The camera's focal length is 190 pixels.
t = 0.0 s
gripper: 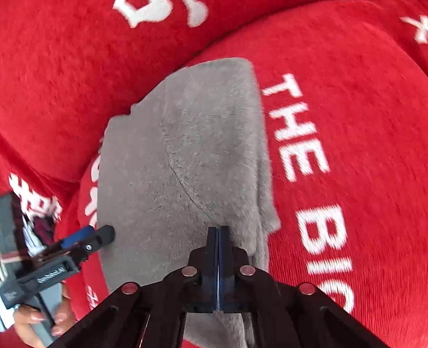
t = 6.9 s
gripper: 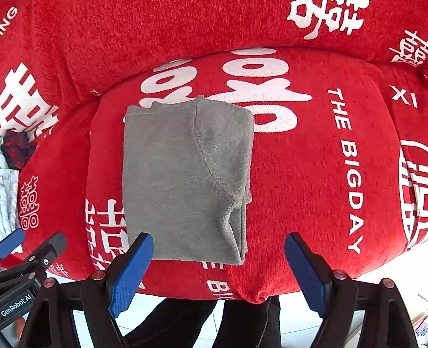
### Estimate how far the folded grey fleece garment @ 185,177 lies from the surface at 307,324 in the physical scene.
Roughly 1017 mm in a straight line.

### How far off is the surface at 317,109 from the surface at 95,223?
It comes to 530 mm.

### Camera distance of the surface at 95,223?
It's about 373 mm away.

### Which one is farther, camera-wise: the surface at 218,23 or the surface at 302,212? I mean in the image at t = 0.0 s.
The surface at 218,23 is the more distant one.

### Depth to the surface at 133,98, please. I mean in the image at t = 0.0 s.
Approximately 279 mm.

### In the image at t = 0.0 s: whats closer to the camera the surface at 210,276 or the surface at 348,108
Looks like the surface at 210,276.

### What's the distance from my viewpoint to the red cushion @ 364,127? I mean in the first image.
Looks like 101 mm.

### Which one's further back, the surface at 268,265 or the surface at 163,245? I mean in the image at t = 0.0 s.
the surface at 163,245

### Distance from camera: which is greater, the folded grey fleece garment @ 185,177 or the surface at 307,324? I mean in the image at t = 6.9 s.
That would be the surface at 307,324.

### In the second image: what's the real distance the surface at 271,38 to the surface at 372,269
I'd say 556 mm.

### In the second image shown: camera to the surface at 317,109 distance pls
321 mm or so.

